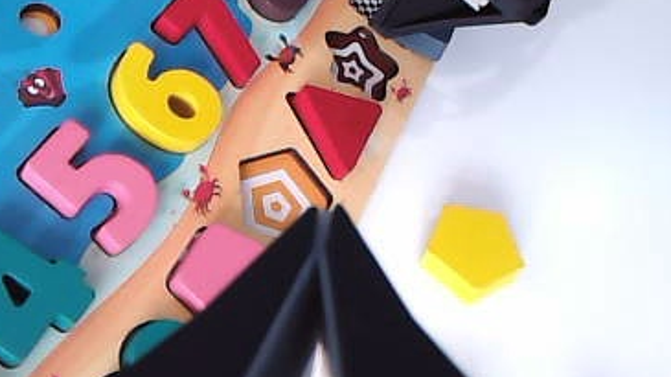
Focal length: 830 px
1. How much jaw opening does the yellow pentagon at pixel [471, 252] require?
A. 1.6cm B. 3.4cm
B
